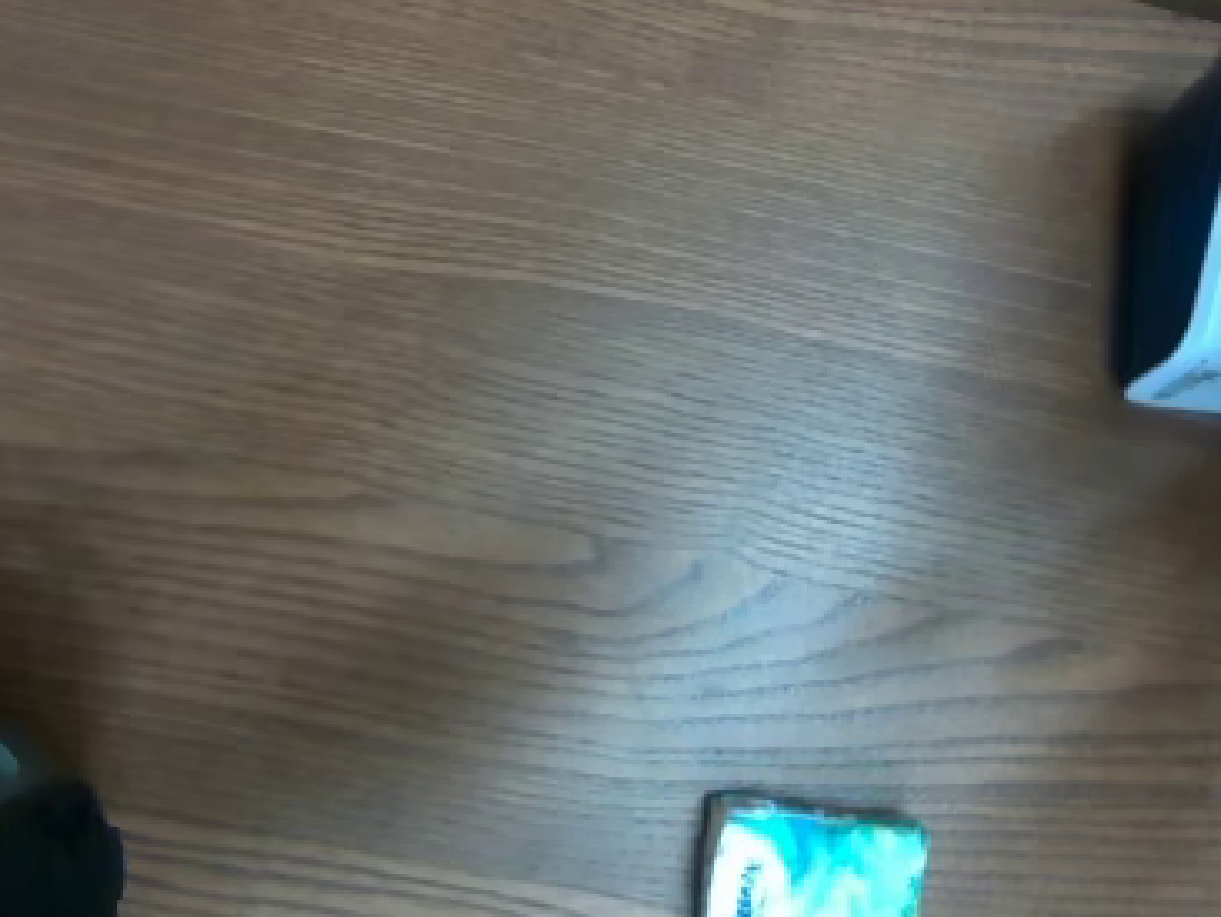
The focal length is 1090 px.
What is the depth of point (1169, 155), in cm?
40.1
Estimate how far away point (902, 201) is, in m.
0.415
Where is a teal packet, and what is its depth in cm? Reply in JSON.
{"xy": [808, 871], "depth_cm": 36.4}
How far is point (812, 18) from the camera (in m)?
0.418
